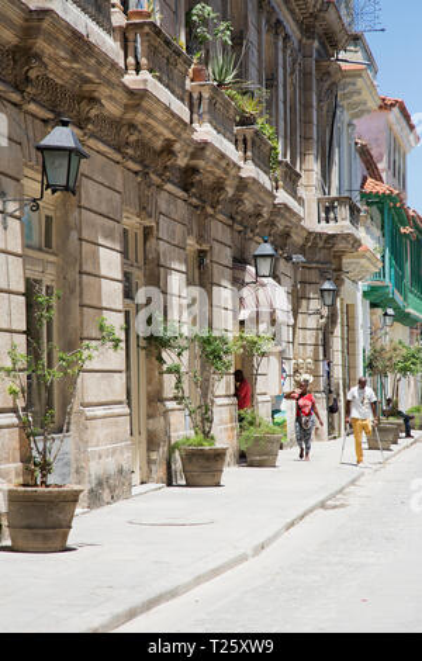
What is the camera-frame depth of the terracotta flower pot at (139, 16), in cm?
1664.1
